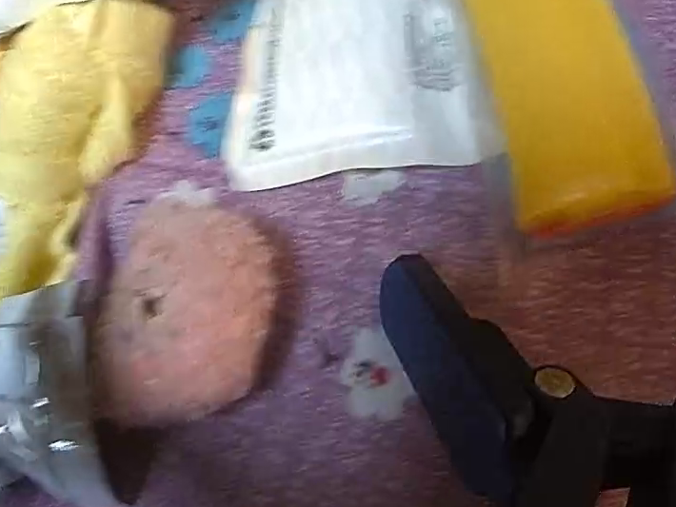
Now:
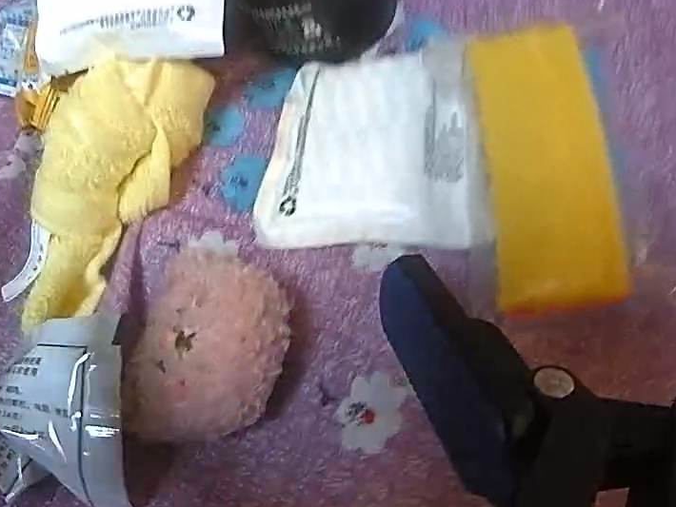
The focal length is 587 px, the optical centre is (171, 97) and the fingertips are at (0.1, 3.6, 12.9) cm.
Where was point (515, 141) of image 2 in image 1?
[513, 36]
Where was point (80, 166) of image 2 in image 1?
[30, 126]
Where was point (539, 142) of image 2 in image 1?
[540, 33]
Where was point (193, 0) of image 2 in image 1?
out of view
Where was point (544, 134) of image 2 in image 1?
[544, 24]
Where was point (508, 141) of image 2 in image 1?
[505, 36]
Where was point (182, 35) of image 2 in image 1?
out of view
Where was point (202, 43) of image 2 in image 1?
out of view
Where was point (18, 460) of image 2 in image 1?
out of view
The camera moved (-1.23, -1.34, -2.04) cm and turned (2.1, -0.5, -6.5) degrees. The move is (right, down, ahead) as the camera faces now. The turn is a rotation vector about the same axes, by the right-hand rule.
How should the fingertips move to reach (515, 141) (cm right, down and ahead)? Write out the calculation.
Match in image 1: (513, 36)
Lens distortion: too large to triangulate
Estimated depth ≈ 13.0 cm
Right of the camera ≈ 8.7 cm
Down from the camera ≈ 1.1 cm
Offset = (right, down, depth) − fingertips = (8.7, 1.1, 13.0) − (0.1, 3.6, 12.9) = (8.6, -2.5, 0.1) cm
Between the fingers? no
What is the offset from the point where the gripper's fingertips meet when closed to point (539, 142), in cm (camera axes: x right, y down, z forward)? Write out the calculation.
Match in image 1: (540, 33)
Lens distortion: too large to triangulate
Estimated depth ≈ 12.5 cm
Right of the camera ≈ 9.2 cm
Down from the camera ≈ 1.1 cm
Offset = (right, down, depth) − fingertips = (9.2, 1.1, 12.5) − (0.1, 3.6, 12.9) = (9.1, -2.5, -0.4) cm
Between the fingers? no
